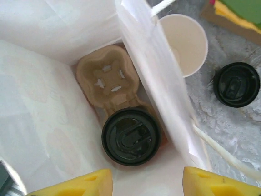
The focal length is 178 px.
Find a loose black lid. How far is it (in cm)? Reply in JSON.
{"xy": [236, 84], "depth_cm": 36.7}
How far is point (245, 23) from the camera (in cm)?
30.3
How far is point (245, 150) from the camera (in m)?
0.40
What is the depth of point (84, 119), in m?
0.28
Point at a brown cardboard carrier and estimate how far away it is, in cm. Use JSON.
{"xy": [105, 77], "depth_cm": 36.5}
